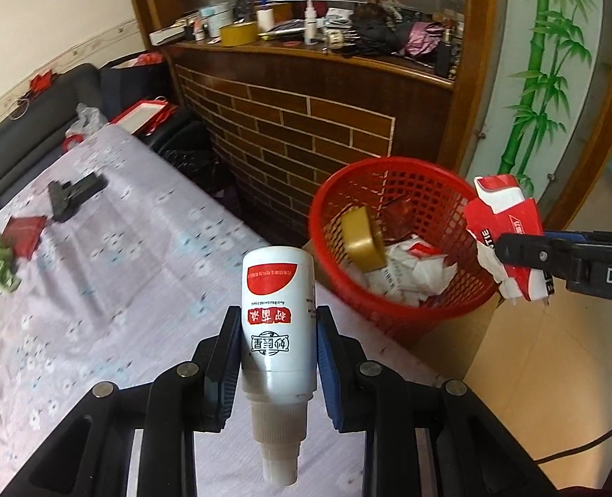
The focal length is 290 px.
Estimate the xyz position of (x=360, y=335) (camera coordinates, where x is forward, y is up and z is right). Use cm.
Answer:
(24.0, -7.6, 4.8)

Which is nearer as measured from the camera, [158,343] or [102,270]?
[158,343]

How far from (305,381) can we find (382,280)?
253 millimetres

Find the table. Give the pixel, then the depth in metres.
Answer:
(49,350), 0.218 metres

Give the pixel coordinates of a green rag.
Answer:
[0,261]

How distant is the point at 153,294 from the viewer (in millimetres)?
266

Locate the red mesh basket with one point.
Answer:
(328, 192)

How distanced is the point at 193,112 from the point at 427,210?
111.5cm

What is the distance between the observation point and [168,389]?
2.48 inches

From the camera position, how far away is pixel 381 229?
360 millimetres

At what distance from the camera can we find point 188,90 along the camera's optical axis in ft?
3.19

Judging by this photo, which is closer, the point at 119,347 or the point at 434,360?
the point at 119,347

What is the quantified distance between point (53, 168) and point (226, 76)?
0.54 metres

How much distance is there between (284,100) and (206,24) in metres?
0.45

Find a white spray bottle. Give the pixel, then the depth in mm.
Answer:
(279,317), 98 mm

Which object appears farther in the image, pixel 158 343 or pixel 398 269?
pixel 398 269

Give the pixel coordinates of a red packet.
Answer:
[25, 234]

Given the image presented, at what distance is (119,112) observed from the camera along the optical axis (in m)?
0.96

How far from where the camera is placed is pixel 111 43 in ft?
3.29

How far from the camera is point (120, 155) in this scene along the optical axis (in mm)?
432

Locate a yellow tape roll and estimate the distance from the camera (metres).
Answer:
(362, 238), 0.301 metres

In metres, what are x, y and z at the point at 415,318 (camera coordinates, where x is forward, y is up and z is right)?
(0.205, -0.054, 0.086)

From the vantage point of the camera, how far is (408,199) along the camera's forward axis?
34.3 centimetres
